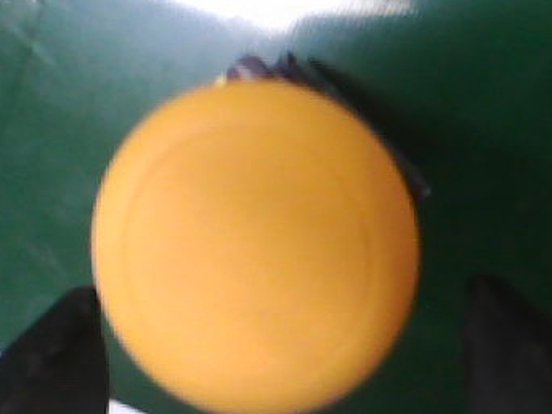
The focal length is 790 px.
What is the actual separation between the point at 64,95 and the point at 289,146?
0.088m

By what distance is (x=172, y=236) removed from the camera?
3.75 inches

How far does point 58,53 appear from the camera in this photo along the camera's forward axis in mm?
166

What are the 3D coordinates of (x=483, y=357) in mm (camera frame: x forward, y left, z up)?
(106, -27, -19)

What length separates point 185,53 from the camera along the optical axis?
0.162 meters

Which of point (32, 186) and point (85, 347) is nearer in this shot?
point (85, 347)

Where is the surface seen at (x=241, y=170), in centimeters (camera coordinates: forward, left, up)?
(9.4, 0.4, 0.4)

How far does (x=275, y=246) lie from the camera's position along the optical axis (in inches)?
3.69

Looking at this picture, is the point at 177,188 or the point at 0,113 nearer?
the point at 177,188

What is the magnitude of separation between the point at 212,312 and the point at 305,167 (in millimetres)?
20

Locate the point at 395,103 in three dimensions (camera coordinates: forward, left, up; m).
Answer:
(0.159, -0.024, 0.021)

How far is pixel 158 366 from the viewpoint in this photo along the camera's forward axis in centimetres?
9.9

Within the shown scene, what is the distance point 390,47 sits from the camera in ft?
0.515

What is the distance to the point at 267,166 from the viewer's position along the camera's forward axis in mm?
94

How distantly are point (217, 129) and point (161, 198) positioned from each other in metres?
0.011

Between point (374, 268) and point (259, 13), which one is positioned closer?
point (374, 268)

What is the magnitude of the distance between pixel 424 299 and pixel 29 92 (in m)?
0.094

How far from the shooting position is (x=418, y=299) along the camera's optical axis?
6.52 inches

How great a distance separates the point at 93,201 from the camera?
171 millimetres
